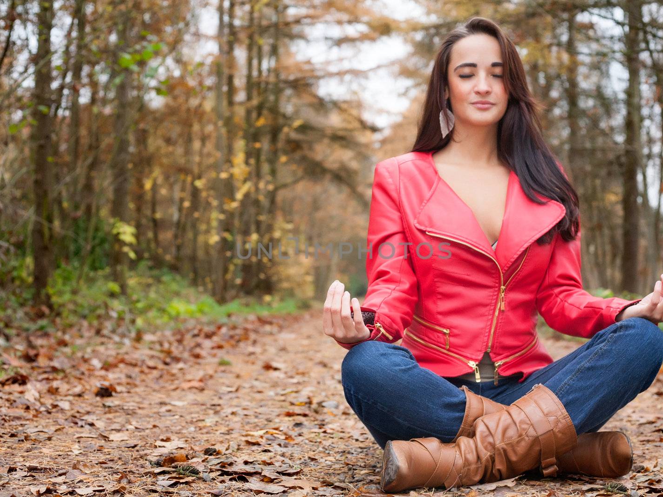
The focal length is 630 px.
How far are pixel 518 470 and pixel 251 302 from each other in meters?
11.1

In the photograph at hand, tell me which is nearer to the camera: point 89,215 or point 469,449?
point 469,449

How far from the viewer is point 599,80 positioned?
47.7ft

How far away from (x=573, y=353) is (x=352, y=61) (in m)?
12.1

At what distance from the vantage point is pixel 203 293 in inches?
543

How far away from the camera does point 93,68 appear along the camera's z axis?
7929 millimetres

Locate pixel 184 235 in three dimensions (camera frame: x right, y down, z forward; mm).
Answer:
(-3919, -335, 16806)

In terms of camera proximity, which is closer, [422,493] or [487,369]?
[422,493]

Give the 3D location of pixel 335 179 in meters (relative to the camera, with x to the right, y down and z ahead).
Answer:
(0.10, -1.66, 15.00)

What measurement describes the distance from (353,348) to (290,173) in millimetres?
15807

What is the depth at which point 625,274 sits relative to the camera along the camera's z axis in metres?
10.6

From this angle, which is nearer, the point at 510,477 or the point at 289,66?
the point at 510,477

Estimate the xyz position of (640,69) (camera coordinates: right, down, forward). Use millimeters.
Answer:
(4810, -2793, 9698)

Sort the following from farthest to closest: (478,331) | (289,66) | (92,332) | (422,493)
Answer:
1. (289,66)
2. (92,332)
3. (478,331)
4. (422,493)

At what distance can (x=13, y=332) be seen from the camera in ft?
17.3

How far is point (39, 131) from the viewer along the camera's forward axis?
260 inches

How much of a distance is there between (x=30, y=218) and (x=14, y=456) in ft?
15.1

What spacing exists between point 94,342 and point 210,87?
24.1ft

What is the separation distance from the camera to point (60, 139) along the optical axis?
9.79 m

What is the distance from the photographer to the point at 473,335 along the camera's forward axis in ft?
8.29

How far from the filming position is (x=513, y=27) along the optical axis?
10.1m

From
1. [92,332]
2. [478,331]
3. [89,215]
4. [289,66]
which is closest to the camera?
[478,331]

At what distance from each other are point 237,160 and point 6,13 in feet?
20.2
